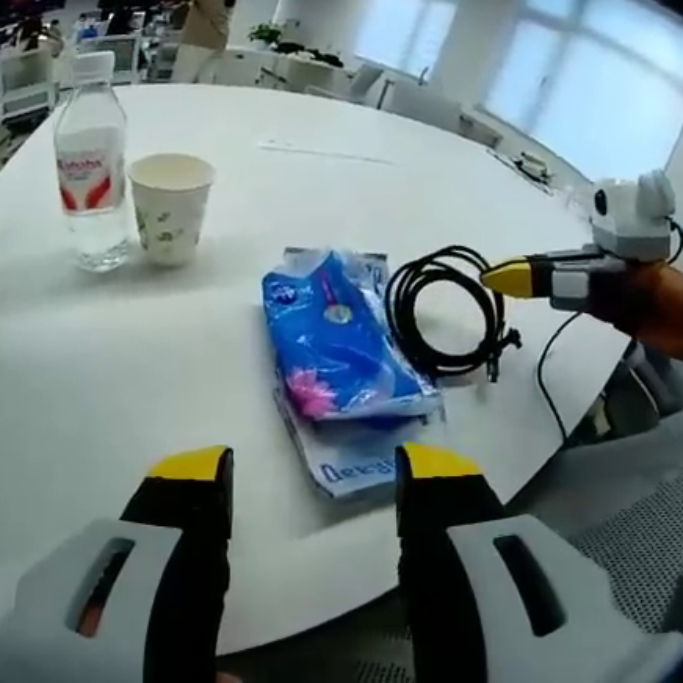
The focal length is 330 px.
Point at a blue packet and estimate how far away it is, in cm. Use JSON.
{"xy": [342, 368], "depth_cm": 19.5}
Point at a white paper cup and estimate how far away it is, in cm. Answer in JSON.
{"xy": [171, 224], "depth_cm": 22.8}
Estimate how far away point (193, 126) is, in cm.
52.3
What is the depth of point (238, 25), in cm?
326.2
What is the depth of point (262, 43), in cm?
267.1
